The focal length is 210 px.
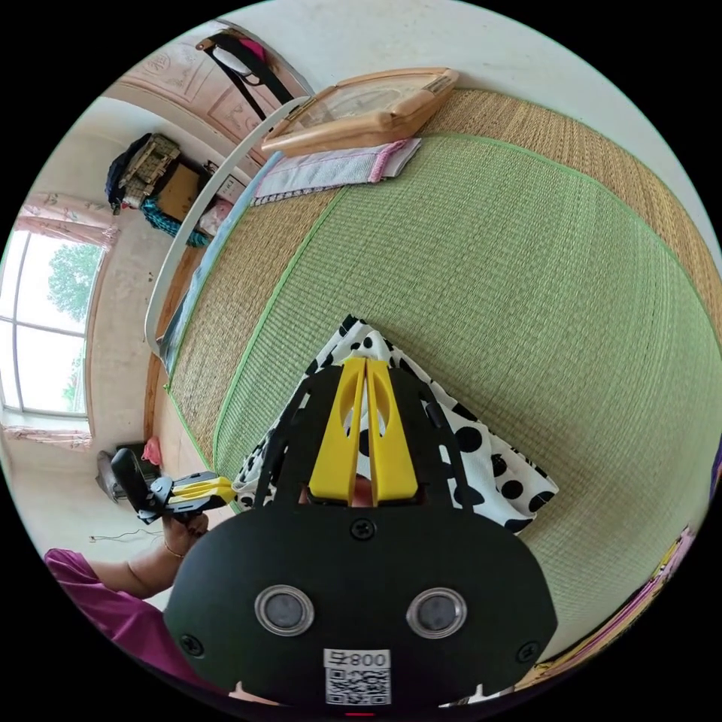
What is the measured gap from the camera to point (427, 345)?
0.640 ft

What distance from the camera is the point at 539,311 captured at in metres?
0.151

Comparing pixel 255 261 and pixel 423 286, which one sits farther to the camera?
pixel 255 261

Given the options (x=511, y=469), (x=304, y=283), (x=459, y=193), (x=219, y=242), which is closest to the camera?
(x=511, y=469)

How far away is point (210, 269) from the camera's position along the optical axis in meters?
0.384

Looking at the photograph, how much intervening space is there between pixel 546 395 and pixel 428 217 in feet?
0.724

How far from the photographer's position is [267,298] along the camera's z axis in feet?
0.953

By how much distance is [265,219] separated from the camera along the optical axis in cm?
31.9

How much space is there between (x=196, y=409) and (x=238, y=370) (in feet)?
0.605

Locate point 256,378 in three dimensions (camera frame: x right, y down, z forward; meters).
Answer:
(-0.157, 0.016, 0.285)

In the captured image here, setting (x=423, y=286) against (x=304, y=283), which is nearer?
(x=423, y=286)

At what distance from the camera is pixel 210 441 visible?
0.331 meters

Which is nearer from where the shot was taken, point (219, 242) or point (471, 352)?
point (471, 352)

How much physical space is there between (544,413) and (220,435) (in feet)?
1.497

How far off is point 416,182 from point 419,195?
26 mm

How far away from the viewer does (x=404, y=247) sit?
0.209 m

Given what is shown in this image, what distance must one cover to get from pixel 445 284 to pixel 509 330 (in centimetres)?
7.5

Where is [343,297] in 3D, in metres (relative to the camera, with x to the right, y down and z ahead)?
(-0.025, -0.082, 0.237)

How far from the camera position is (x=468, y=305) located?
180mm

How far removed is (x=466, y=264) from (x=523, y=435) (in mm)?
171

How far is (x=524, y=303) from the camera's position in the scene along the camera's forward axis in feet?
0.517

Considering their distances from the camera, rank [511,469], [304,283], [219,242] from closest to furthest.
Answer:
[511,469], [304,283], [219,242]

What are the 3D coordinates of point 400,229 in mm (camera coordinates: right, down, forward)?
(42, -159, 212)
